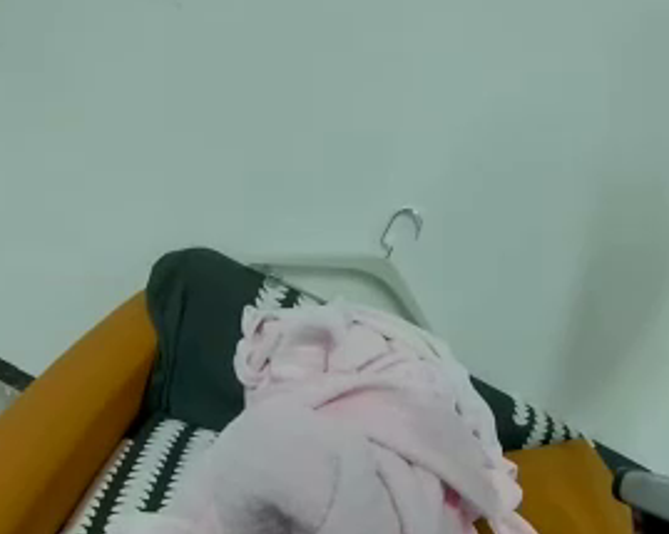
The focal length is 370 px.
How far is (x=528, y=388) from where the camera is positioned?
2.093 feet

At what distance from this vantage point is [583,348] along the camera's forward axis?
23.98 inches

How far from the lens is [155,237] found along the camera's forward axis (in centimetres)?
61.8

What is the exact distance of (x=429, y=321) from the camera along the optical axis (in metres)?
0.631

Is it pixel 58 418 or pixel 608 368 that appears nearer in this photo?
pixel 58 418

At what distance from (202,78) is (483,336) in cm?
61.3

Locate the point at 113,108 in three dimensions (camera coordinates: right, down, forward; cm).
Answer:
(-33.9, -26.0, 55.3)

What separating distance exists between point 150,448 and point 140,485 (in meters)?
0.079

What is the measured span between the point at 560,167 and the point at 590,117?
9.2 cm

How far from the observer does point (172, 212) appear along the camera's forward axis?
0.607 m

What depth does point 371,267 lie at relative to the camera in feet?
2.061

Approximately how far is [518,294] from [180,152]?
59.2 cm

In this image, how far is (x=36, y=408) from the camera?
387mm

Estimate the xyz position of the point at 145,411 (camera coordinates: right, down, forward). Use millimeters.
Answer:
(-336, 236, 588)

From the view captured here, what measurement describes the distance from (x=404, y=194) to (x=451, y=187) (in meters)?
0.074

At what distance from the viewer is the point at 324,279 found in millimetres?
639

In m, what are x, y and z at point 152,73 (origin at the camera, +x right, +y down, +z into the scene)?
(-0.268, -0.300, 0.539)

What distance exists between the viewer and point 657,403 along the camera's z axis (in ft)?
2.013

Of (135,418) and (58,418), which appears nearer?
(58,418)

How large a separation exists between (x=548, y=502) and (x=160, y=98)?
892mm
